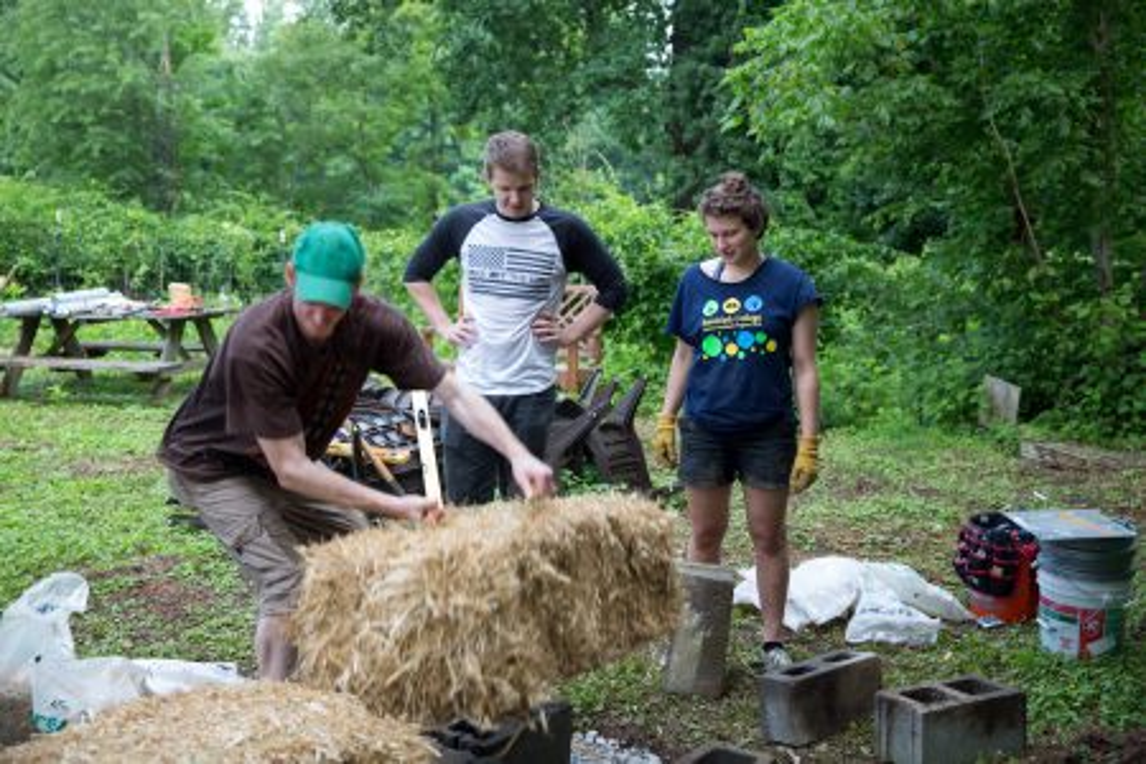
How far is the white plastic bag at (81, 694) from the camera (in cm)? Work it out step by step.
Opposite edges: (31, 703), (142, 675)
Actual size parallel to the image plane ≈ 34.2 cm
Apparent size = √((142 − 31)² + (703 − 675)²) = 114 px
Focal length ≈ 1190 px
Distance from the camera = focal length × actual size ÷ apparent size = 1190 × 34.2 ÷ 114 = 357.0 cm
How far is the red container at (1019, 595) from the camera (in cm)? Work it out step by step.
Opposite edges: (967, 593), (1038, 593)
Actual size parallel to the image plane ≈ 29.8 cm
Apparent size = 1038 − 967 = 71 px
Distance from the camera = focal length × actual size ÷ apparent size = 1190 × 29.8 ÷ 71 = 499.5 cm
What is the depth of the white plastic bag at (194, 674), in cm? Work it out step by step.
Opposite edges: (141, 677), (243, 677)
Actual size parallel to the image plane ≈ 33.7 cm
Apparent size = 243 − 141 = 102 px
Distance from the camera = focal length × actual size ÷ apparent size = 1190 × 33.7 ÷ 102 = 393.2 cm
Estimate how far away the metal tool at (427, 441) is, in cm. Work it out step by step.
Opposite edges: (418, 390), (435, 502)
Actual size parallel to the image plane ≈ 34.0 cm
Apparent size = √((435 − 418)² + (502 − 390)²) = 113 px
Distance from the camera = focal length × actual size ÷ apparent size = 1190 × 34.0 ÷ 113 = 358.1 cm
